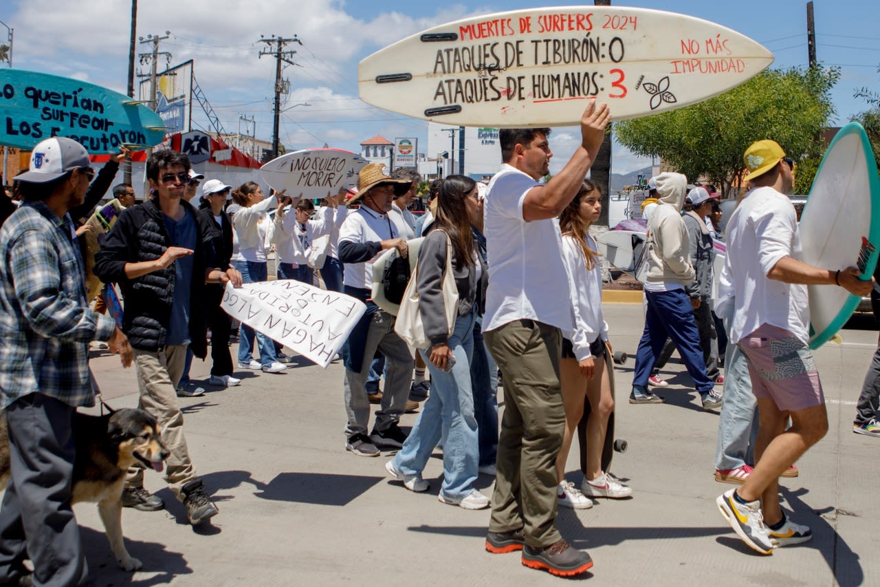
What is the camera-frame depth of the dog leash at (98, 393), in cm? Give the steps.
Edge pixels: (90, 368), (103, 416)
Real span across the view ≈ 20.6 cm
Span in pixels = √((103 − 90)² + (416 − 368)²) = 50 px
Focal length ≈ 810 px
Depth = focal length × real span / span in pixels = 810 × 20.6 / 50 = 333.7 cm
